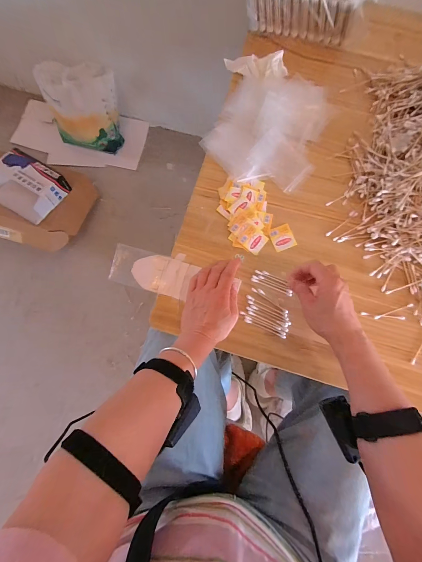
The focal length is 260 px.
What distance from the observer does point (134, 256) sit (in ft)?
1.645

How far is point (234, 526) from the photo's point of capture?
0.993 feet

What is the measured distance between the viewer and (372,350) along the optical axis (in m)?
0.311

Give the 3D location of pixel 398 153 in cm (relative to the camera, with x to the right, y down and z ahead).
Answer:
(34.1, -23.2, 46.6)

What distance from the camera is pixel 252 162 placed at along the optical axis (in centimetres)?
47.8

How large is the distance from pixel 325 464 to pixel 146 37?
1445 millimetres

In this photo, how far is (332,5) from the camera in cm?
48.8

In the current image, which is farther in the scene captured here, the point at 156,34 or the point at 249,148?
the point at 156,34

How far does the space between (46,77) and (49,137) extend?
2.186 ft

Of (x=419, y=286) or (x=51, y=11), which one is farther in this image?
(x=51, y=11)

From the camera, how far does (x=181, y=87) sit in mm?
1147

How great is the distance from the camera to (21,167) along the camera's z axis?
116.6 centimetres

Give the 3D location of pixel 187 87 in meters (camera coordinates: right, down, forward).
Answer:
(-0.107, -0.869, 1.148)

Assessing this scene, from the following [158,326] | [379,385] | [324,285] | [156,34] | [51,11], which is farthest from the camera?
[156,34]

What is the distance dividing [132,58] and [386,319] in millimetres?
1308

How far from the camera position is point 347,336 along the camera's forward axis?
12.59 inches

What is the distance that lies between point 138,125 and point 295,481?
4.780 ft

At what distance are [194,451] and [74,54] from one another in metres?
1.347

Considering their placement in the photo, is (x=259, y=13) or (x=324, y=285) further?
(x=259, y=13)

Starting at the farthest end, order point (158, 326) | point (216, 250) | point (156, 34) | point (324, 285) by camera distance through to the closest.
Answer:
point (156, 34), point (216, 250), point (158, 326), point (324, 285)

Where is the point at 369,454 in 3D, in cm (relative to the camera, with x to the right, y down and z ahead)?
(17.5, 19.2, 28.3)

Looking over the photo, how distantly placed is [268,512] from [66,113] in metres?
1.477

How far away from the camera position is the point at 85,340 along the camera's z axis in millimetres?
1258
